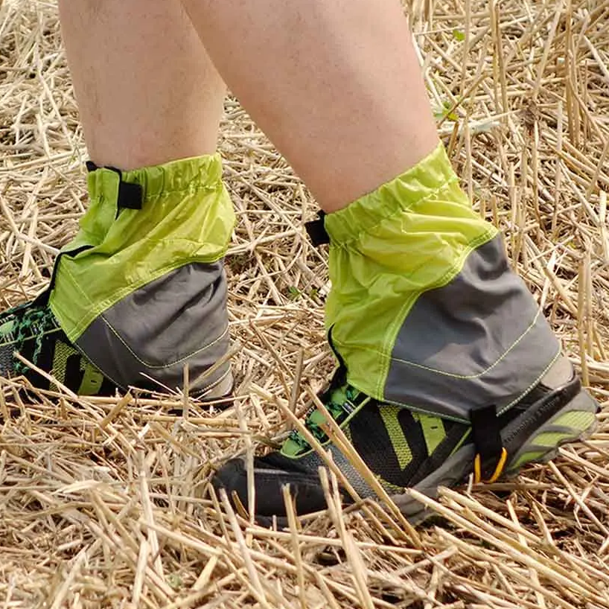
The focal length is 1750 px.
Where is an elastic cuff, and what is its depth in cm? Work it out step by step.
Location: (158, 179)
Edge pixels: (88, 186), (219, 171)
Span in pixels = sqrt((219 - 88)**2 + (186 - 171)**2) = 132 px
Real span ~ 10.8 cm
Distance from the camera = focal length * real span / span in pixels = 1750 * 10.8 / 132 = 143.2 cm
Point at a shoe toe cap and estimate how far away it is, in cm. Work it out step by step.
Location: (271, 487)
Edge pixels: (213, 476), (324, 499)
Span in pixels = sqrt((324 - 213)**2 + (499 - 476)**2) = 113 px
Real span ~ 8.3 cm
Distance from the camera = focal length * real span / span in pixels = 1750 * 8.3 / 113 = 128.5 cm
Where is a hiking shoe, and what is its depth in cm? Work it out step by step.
Location: (415, 447)
Edge pixels: (212, 483), (596, 409)
Span in pixels = sqrt((596 - 212)**2 + (483 - 409)**2) = 391 px
Real span ~ 28.8 cm
Distance from the camera = focal length * real span / span in pixels = 1750 * 28.8 / 391 = 128.9 cm
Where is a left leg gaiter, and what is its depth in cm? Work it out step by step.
Location: (432, 298)
Edge pixels: (369, 193), (499, 410)
Span in pixels = sqrt((499 - 369)**2 + (410 - 193)**2) = 253 px
Real span ~ 18.3 cm
Distance from the camera = focal length * real span / span in pixels = 1750 * 18.3 / 253 = 126.6 cm
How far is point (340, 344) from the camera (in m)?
1.30
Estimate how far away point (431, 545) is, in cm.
126.0
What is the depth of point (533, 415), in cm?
129.5
